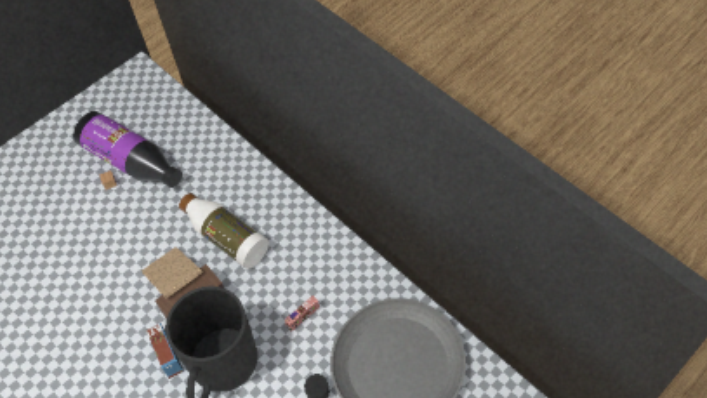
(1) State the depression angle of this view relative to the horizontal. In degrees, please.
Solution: 59
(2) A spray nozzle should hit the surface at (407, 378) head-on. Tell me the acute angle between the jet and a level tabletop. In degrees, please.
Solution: 90
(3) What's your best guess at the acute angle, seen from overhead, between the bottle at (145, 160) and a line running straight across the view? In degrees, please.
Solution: 34
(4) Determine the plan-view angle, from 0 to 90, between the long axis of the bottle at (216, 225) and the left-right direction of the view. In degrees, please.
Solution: 40
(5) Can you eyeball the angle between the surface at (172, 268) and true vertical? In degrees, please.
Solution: 57
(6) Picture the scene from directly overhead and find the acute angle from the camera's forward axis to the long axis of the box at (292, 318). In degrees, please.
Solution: 52
